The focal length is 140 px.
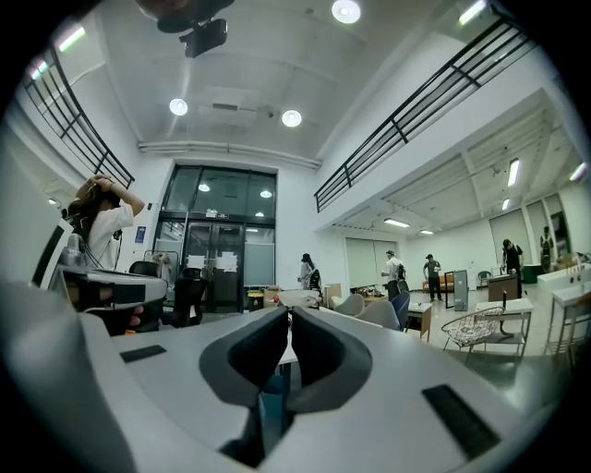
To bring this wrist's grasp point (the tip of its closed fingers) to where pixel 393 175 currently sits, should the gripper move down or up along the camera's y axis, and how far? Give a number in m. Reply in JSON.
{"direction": "up", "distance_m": 1.018}

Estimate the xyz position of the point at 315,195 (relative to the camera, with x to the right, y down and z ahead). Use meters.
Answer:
(0.740, -1.406, 4.346)

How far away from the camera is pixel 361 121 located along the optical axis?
2516mm

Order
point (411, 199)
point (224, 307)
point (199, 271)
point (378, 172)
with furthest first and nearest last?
point (224, 307) > point (411, 199) > point (378, 172) > point (199, 271)

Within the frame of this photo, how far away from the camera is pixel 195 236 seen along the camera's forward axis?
333.1cm

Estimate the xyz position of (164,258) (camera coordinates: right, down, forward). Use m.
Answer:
(-2.974, 0.447, 2.576)

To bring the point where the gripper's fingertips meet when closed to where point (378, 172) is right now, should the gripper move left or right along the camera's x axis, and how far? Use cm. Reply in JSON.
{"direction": "right", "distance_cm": 145.9}

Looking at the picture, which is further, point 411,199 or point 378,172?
point 411,199

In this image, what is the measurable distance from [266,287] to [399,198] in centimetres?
392.0

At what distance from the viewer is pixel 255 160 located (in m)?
4.093

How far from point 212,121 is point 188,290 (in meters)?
4.262

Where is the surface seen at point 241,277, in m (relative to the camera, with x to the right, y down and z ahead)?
(-1.333, 1.012, 3.476)

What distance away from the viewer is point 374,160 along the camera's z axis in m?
2.259

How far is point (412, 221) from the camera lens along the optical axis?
3731 millimetres

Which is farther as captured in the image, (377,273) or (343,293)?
(377,273)

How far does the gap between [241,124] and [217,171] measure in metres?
1.664

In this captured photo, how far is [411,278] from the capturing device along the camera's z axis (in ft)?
16.563

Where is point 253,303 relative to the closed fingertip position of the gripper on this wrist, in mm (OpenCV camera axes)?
(-937, 1514, 3051)

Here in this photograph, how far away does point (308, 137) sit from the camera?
392.1cm

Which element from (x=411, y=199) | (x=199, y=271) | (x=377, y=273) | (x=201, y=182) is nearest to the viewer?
(x=199, y=271)

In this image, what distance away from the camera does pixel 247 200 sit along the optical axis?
408.4cm

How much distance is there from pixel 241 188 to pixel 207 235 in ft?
5.776

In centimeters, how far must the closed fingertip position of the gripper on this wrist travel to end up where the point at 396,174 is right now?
246.7

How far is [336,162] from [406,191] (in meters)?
2.011

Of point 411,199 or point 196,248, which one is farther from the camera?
point 196,248

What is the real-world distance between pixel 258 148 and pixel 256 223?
2314mm

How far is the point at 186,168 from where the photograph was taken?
3.640 meters
